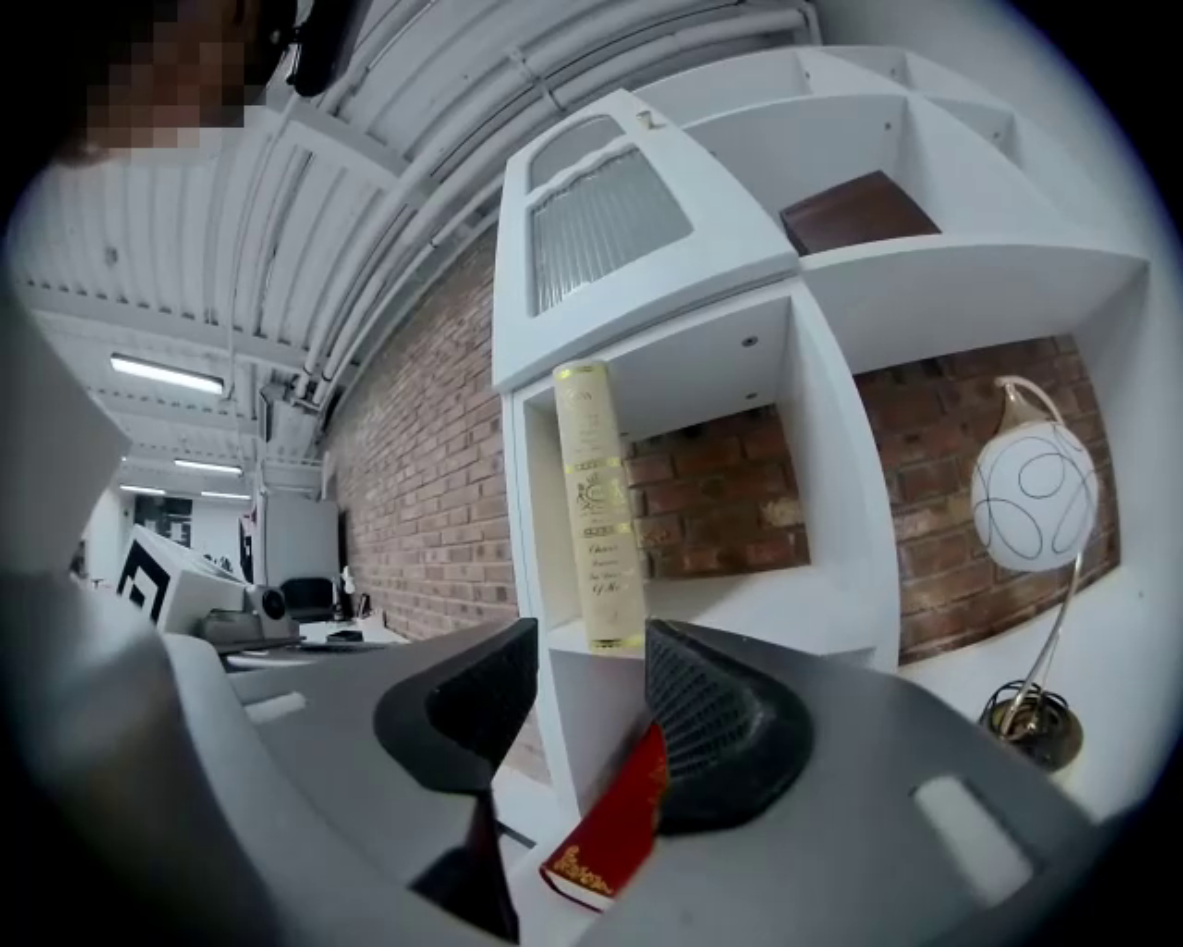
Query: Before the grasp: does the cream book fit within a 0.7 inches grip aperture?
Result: no
